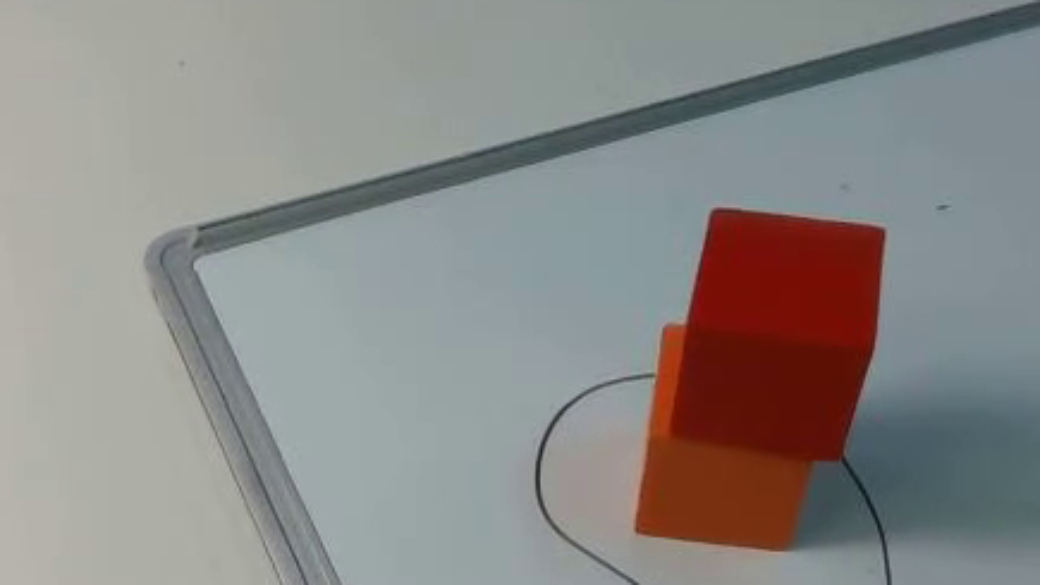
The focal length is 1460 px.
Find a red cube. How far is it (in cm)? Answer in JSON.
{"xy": [787, 287], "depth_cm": 40.7}
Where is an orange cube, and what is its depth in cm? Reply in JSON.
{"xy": [718, 495], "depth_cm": 45.5}
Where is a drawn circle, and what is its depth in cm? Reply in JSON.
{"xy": [582, 399], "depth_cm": 52.1}
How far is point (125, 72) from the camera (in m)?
0.67
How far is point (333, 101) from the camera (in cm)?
65.3
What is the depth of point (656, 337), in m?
0.54
